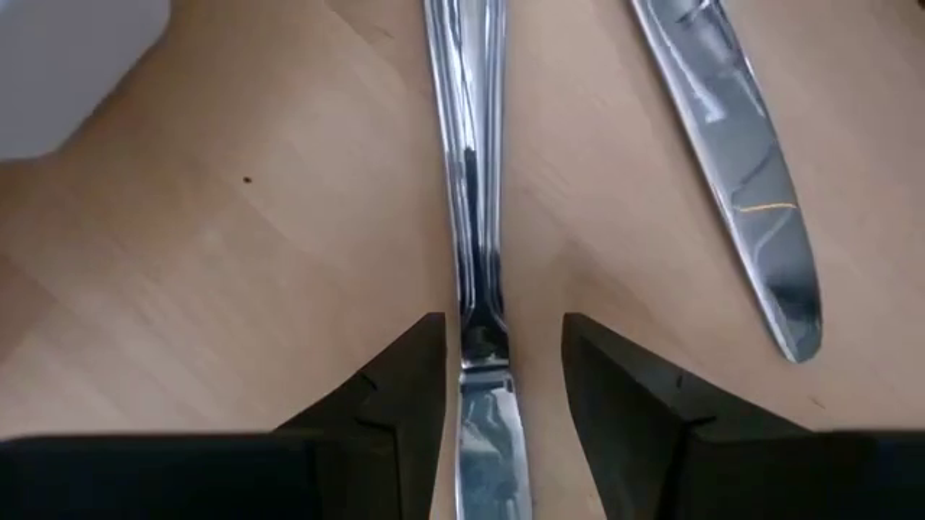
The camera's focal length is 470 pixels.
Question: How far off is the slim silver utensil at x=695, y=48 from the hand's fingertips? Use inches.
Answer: approximately 3.3 inches

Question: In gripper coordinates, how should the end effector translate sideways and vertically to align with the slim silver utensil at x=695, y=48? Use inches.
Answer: right by 1.8 inches, up by 2.5 inches

